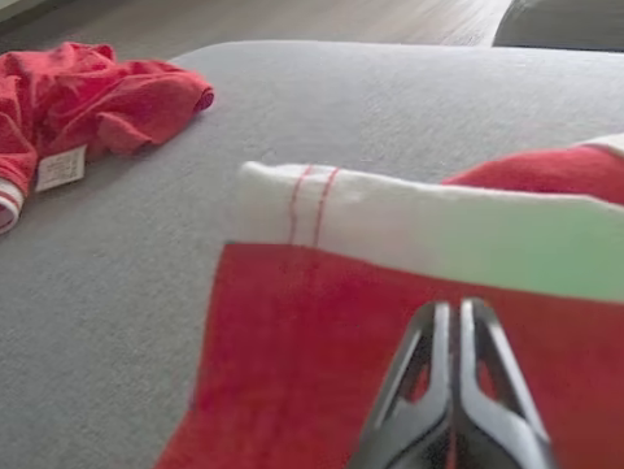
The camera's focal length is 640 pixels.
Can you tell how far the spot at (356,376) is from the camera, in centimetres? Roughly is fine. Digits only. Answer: 11
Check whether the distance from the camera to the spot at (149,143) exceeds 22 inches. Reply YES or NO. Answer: NO
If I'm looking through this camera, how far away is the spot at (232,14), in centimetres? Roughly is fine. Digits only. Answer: 194
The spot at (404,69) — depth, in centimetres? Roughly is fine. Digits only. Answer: 38
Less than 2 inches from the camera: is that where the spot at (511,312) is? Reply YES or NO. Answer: NO
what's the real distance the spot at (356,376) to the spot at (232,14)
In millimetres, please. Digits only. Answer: 1948
